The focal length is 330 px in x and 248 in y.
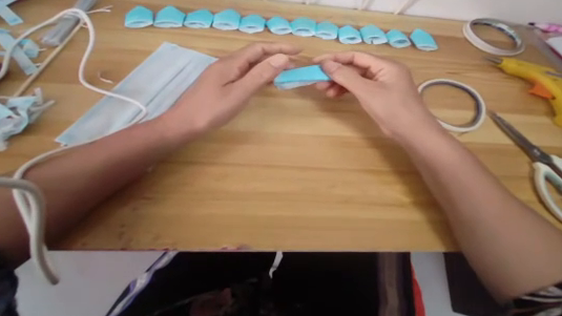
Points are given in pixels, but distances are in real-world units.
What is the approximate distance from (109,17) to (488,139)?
48.0 cm

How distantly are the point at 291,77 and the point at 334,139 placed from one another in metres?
0.098

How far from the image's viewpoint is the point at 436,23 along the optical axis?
1.419 feet

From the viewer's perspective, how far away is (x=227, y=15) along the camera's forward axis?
37.7 centimetres

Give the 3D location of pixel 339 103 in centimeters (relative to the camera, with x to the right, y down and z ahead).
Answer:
(6.6, -7.7, 35.8)

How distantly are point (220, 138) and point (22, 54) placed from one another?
0.776 ft

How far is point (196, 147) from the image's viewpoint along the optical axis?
1.078 feet

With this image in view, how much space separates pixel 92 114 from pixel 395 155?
303mm

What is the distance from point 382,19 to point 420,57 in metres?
0.097

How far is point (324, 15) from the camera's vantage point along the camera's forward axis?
40.5 cm

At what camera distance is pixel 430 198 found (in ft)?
1.107

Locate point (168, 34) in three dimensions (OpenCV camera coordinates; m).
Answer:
(-0.134, -0.188, 0.359)

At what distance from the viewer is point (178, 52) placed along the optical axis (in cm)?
35.1

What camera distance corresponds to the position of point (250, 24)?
37.5 cm

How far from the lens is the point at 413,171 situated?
344mm

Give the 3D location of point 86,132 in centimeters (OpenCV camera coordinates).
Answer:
(-17.8, -3.3, 31.8)

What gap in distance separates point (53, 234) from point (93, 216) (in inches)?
1.17

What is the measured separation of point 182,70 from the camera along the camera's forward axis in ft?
1.138
